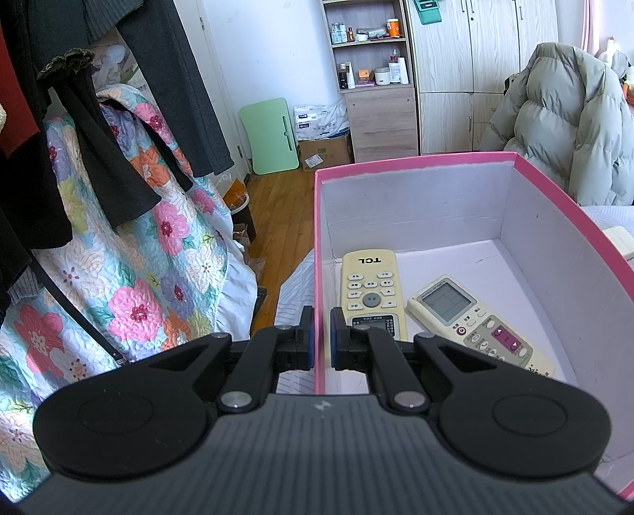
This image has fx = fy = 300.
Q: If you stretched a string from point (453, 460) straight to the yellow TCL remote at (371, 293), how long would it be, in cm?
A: 22.0 centimeters.
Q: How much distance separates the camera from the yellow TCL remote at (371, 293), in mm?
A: 259 millimeters.
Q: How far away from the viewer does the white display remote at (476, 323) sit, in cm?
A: 21.1 centimeters.
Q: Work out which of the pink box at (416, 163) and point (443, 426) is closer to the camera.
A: Point (443, 426).
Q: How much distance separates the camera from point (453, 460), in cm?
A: 4.0 centimeters.
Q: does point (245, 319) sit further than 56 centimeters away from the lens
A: Yes.
